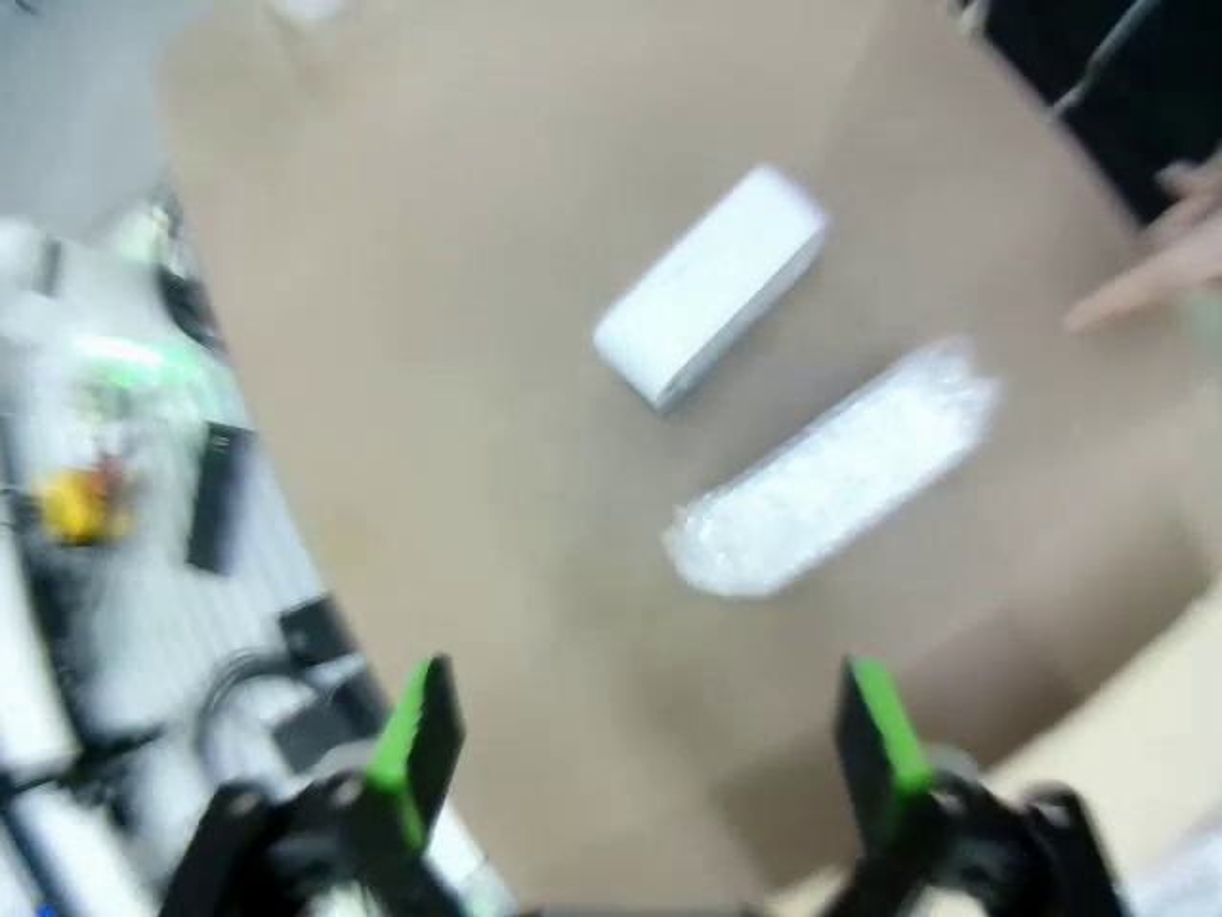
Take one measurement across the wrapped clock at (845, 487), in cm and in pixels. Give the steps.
True size ≈ 5.5 cm
Edges: (806, 429), (871, 526)
Apparent size = √((871 - 806)² + (526 - 429)²) = 117 px
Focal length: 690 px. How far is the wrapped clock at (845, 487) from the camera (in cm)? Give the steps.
Depth = focal length × true size / apparent size = 690 × 5.5 / 117 = 32.4 cm
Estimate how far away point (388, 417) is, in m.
0.439
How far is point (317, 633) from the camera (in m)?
0.584
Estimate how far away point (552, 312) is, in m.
0.423
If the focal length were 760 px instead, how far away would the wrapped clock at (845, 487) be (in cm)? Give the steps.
Depth = focal length × true size / apparent size = 760 × 5.5 / 117 = 35.7 cm
